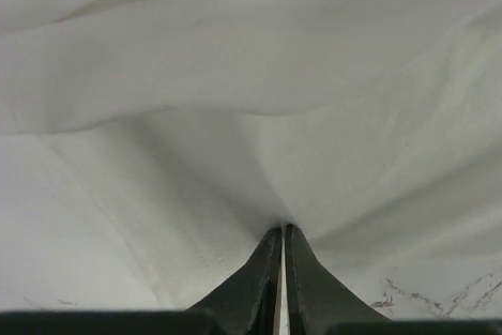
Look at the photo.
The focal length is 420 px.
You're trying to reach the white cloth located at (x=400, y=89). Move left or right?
Right for the white cloth located at (x=400, y=89).
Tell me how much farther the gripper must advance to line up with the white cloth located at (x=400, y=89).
8 millimetres from the fingertips.
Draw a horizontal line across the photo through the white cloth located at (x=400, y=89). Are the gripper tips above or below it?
In the photo, the gripper tips are below the white cloth located at (x=400, y=89).
